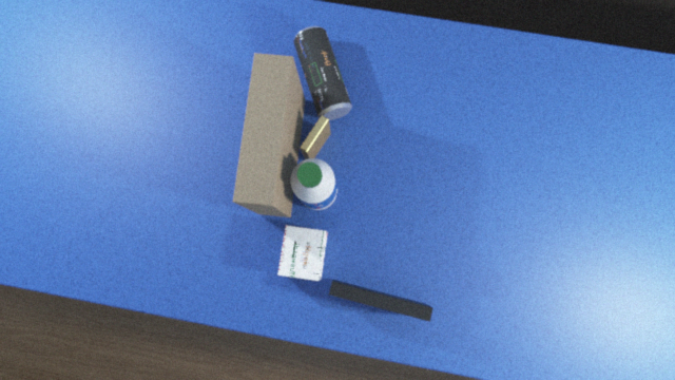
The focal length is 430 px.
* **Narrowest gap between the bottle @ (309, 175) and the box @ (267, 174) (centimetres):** 0.7
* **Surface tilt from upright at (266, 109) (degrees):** 90
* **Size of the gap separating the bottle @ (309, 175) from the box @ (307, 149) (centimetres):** 1.6
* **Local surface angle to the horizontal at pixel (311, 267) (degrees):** 0
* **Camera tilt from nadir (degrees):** 9
